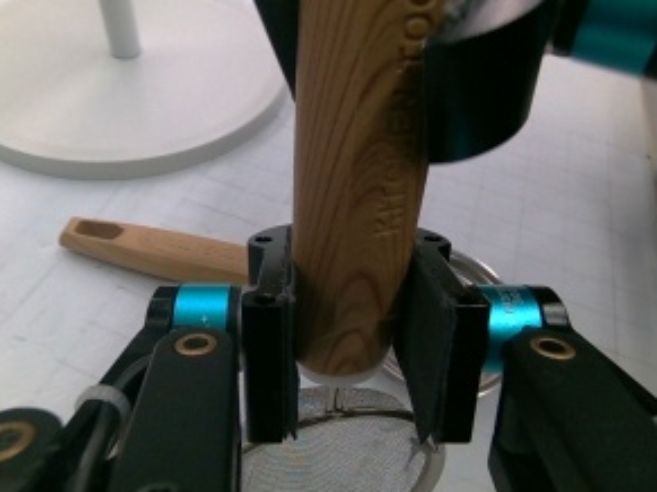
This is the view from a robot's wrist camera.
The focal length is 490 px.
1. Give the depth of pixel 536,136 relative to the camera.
Somewhere near 318 millimeters.
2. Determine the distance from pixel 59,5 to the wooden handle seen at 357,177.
351 millimeters
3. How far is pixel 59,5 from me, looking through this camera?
323 millimeters or so.
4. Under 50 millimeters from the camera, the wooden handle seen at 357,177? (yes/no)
no
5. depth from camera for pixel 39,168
242 millimeters, roughly.
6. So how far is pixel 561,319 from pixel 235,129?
Close to 224 millimeters.
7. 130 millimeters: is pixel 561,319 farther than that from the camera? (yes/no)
no
